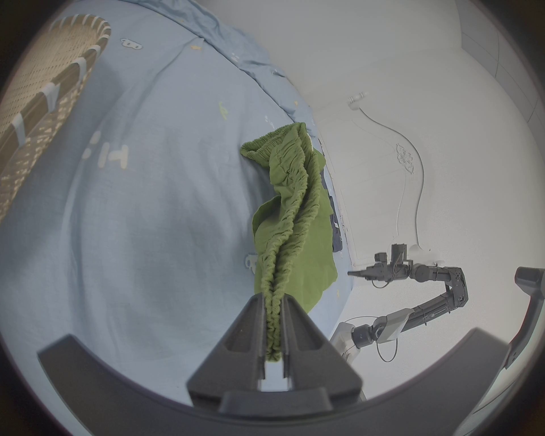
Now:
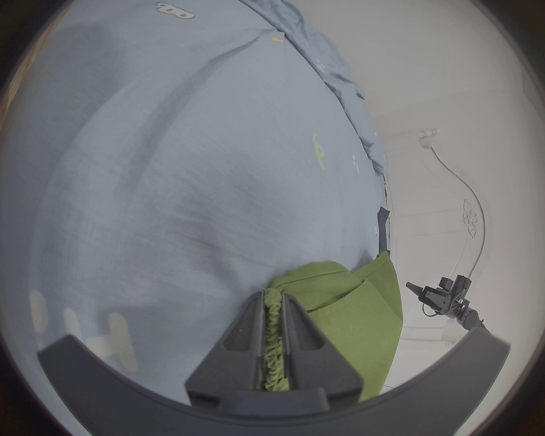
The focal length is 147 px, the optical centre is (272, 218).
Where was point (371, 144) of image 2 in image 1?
[293, 111]
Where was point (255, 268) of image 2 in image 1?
[181, 147]
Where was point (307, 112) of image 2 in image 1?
[215, 90]
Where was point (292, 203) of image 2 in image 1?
[201, 128]
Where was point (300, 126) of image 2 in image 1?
[208, 97]
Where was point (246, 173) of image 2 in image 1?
[175, 115]
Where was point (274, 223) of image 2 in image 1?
[190, 133]
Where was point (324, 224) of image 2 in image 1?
[227, 143]
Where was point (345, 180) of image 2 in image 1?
[252, 128]
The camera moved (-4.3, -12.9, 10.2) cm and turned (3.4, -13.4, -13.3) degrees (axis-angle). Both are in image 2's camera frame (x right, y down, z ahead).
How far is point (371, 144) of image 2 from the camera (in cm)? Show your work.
In image 1: (293, 111)
Lens distortion: too large to triangulate
Estimated depth ≈ 48.5 cm
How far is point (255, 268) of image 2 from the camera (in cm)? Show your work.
In image 1: (181, 147)
Lens distortion: too large to triangulate
Estimated depth ≈ 8.2 cm
